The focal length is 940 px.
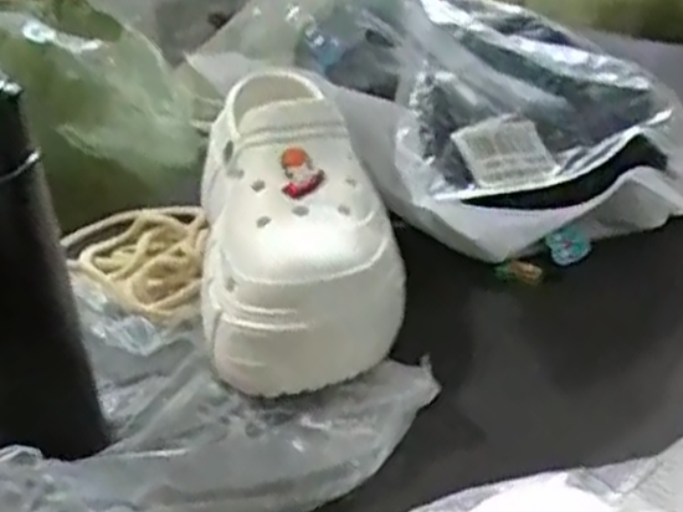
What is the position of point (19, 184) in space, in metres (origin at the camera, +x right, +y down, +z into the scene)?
(-0.133, -0.030, 0.393)

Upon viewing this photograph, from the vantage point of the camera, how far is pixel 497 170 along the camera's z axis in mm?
508

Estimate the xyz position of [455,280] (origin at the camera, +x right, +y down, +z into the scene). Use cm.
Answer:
(6.9, 1.5, 56.7)

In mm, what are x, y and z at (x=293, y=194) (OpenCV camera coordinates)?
(-26, -33, 504)

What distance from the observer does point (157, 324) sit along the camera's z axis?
0.54 metres

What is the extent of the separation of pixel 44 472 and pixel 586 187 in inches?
12.72

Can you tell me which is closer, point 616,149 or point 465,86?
point 616,149

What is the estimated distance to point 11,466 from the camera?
398mm

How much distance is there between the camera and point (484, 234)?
1.637 feet

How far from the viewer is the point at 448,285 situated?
56.0 cm

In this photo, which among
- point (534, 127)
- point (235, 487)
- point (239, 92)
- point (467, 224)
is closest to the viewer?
point (235, 487)

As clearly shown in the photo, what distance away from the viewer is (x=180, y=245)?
59.3 centimetres

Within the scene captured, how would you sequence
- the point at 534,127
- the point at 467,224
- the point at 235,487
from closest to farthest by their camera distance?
the point at 235,487 < the point at 467,224 < the point at 534,127

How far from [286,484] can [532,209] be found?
7.86 inches

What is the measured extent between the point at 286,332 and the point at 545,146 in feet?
0.61

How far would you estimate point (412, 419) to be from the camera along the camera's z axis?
1.519ft

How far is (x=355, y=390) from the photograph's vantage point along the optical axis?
0.49m

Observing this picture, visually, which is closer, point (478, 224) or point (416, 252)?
point (478, 224)

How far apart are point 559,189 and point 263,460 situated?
0.714 feet

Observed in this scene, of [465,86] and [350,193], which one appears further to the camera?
[465,86]

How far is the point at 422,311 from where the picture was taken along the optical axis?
1.759 feet

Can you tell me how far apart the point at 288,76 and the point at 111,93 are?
1.792 feet

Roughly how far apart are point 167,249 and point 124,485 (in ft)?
0.67
